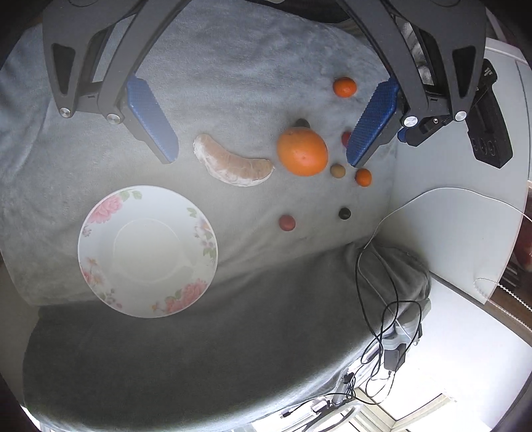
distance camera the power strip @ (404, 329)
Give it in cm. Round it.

~30 centimetres.

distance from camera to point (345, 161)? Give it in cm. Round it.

~35 centimetres.

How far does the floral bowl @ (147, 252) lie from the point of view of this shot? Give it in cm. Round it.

~23 centimetres.

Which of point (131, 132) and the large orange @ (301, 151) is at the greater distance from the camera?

The large orange @ (301, 151).

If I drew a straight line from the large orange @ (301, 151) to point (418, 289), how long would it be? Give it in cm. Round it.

~39 centimetres.

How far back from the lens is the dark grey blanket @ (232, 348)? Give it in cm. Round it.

~22 centimetres.

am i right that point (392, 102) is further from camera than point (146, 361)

No.

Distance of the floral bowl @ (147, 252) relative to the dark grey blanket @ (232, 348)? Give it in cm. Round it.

~16 centimetres.

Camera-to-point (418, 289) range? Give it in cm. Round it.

~34 centimetres.

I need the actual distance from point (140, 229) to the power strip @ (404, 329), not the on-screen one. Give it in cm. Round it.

~48 centimetres.

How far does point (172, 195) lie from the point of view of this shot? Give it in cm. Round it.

~20 centimetres.

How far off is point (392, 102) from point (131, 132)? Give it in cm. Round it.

~11 centimetres.

